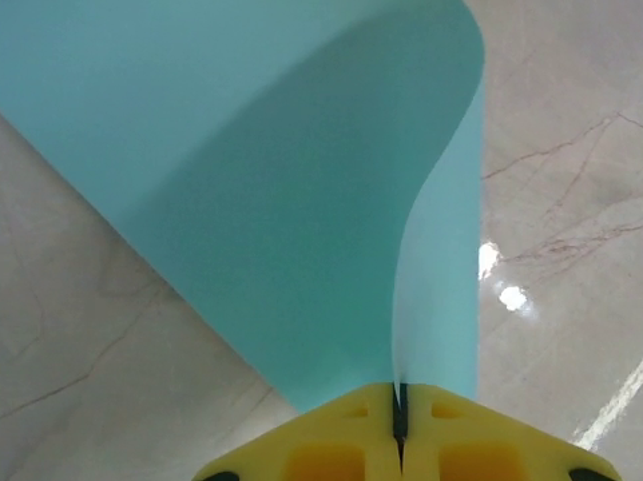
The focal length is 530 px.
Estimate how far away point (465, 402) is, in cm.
8.1
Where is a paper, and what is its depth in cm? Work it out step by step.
Pixel: (251, 100)
Edge pixels: (39, 150), (477, 150)
Size in pixels = 477 - 39 = 438 px
Actual size ≈ 10.4 cm
Distance = focal length × actual size / size in pixels = 530 × 10.4 / 438 = 12.6 cm
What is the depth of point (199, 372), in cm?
11.7
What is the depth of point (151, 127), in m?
0.114
